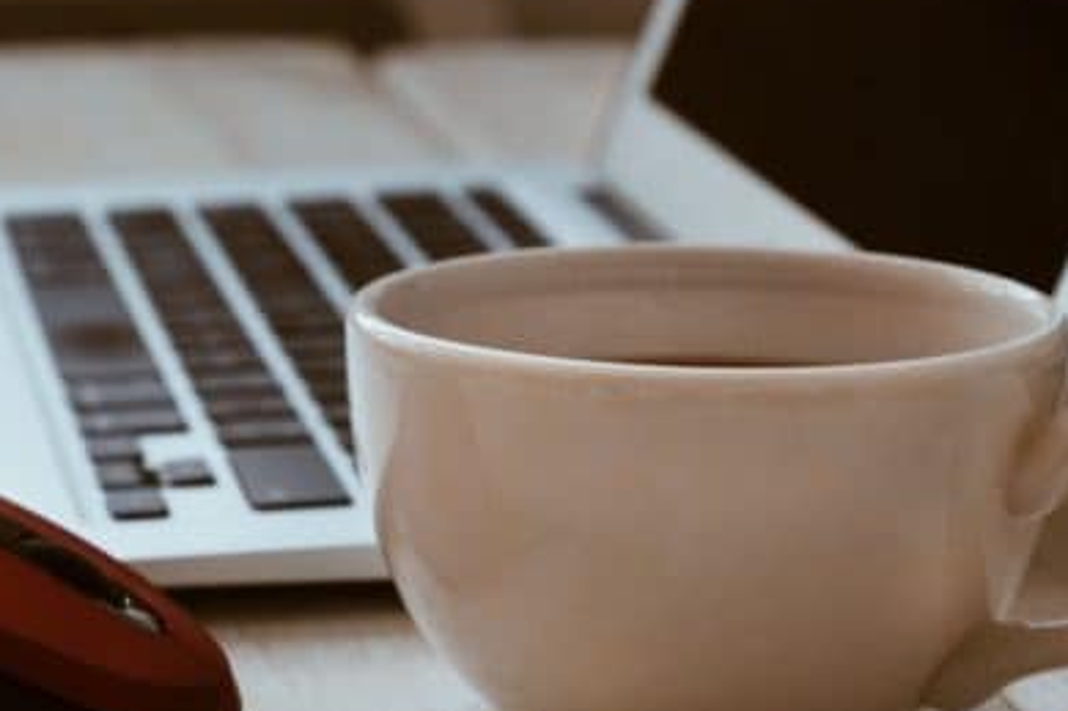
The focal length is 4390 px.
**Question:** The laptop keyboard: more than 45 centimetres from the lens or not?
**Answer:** yes

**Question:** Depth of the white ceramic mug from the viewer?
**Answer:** 61.3 centimetres

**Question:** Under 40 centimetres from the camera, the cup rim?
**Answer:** no

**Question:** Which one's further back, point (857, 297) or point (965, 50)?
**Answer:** point (965, 50)

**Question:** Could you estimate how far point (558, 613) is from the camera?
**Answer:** 62.8 centimetres

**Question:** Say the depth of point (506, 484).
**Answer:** 62.2 centimetres

